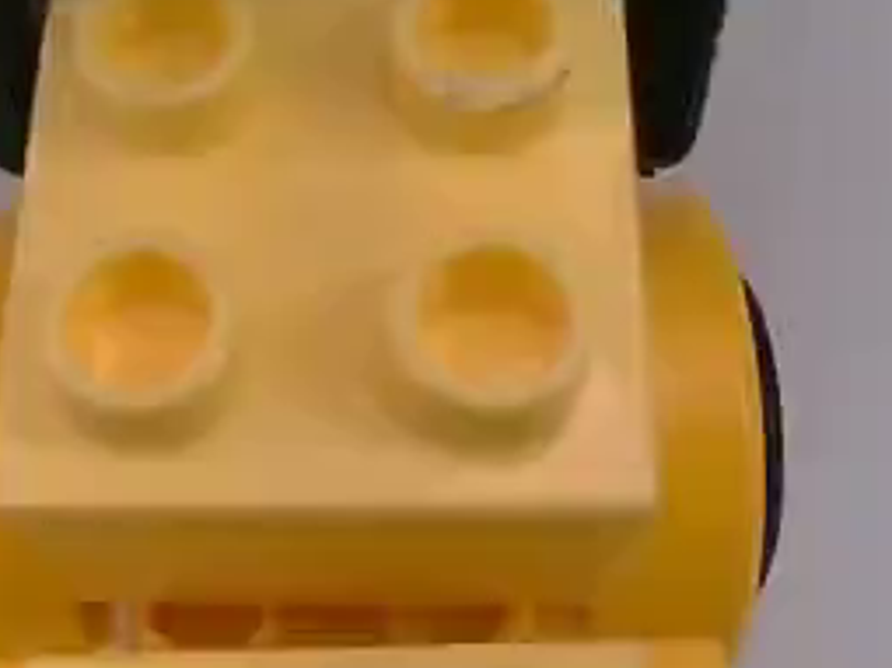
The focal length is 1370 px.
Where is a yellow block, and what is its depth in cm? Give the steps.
Position in the image: (323, 347)
Edges: (17, 254), (639, 240)
Span in pixels = √((639 - 17)² + (254 - 240)²) = 622 px
True span ≈ 3.1 cm
Distance from the camera = focal length × true span / span in pixels = 1370 × 3.1 / 622 = 6.8 cm
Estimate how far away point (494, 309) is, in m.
0.067
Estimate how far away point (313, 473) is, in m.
0.064
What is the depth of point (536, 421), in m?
0.063
